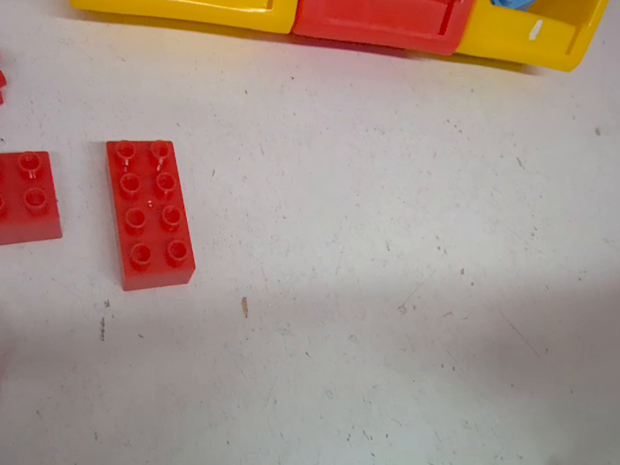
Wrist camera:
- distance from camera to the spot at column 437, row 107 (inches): 14
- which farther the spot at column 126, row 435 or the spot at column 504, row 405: spot at column 504, row 405
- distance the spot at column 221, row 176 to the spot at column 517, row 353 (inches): 8
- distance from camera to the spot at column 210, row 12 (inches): 10
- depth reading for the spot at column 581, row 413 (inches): 11
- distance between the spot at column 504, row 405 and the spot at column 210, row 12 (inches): 10
